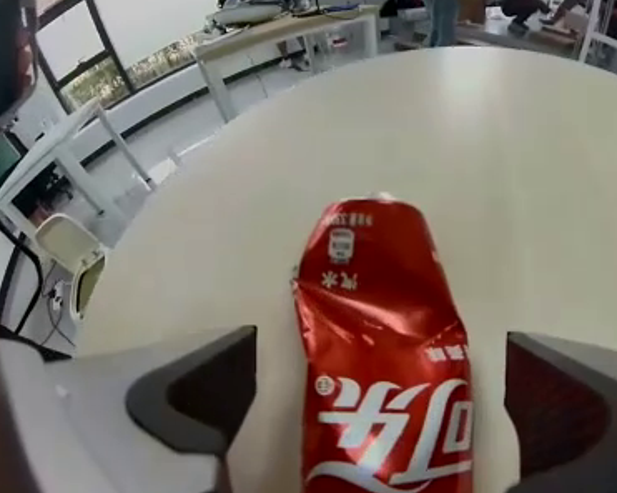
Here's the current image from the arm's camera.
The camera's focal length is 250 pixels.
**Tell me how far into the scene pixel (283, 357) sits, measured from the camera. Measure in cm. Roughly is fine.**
14 cm.

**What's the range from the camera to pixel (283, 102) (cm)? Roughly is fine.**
33 cm.

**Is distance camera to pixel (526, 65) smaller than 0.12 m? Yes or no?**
No.

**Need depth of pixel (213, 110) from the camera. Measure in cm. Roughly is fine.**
258 cm.

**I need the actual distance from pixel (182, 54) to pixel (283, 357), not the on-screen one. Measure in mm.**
4057 mm.

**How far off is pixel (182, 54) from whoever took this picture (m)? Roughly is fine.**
2.78 m.

